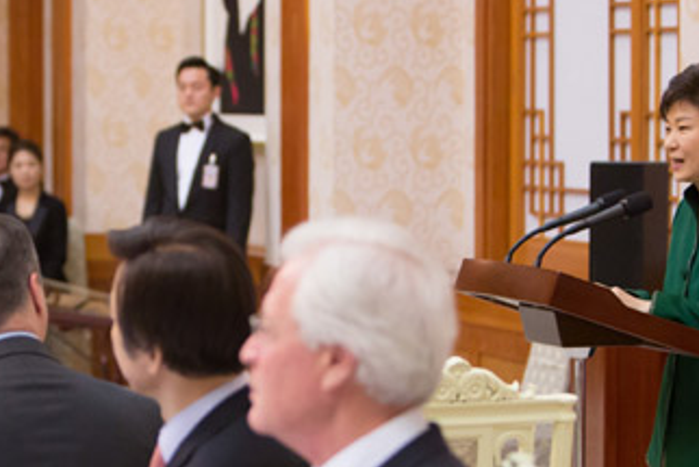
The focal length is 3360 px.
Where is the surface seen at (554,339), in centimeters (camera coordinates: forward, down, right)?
(767, 24, 47)

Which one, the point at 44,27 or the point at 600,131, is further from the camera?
the point at 44,27

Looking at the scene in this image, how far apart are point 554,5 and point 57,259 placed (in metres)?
6.97

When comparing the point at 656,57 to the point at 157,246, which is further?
the point at 656,57

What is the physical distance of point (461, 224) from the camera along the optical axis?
13.9 m

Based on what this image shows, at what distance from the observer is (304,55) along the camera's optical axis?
1487 cm

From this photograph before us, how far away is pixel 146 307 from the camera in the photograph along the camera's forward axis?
4.69 m

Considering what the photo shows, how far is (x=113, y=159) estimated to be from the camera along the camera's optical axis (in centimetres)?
1989

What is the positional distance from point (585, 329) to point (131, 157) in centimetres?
1255

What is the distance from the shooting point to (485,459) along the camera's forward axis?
6600 millimetres

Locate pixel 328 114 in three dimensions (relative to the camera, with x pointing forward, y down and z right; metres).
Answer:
(14.08, -0.50, -0.09)

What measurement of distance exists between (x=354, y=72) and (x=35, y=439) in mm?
8770

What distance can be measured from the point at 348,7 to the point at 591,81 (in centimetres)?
168

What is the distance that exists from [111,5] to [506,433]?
13.2 meters

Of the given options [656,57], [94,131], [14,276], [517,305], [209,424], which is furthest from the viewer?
[94,131]

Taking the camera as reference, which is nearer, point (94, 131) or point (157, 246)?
point (157, 246)

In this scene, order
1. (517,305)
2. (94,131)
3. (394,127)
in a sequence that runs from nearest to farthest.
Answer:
(517,305), (394,127), (94,131)

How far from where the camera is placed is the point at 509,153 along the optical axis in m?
13.6

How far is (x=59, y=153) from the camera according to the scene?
22629 mm

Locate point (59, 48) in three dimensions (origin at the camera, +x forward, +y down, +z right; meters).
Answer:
(22.47, -1.24, -1.94)

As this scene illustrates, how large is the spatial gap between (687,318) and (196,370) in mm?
3185

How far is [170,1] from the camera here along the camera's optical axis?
19.6 meters

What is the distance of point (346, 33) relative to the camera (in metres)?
14.0
